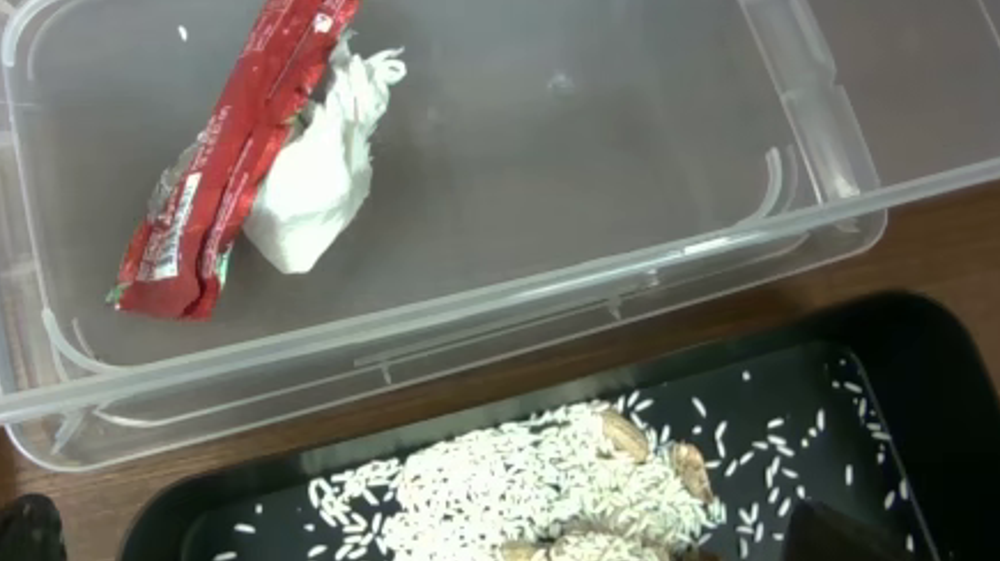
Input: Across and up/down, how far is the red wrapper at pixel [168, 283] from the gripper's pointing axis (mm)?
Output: Left by 71 mm and down by 21 mm
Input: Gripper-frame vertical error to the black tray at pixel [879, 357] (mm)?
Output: Down by 69 mm
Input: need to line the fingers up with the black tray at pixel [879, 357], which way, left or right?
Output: Right
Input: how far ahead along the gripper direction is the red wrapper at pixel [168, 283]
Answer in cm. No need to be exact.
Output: About 11 cm
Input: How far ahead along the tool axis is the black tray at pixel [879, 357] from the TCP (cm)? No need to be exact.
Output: About 15 cm
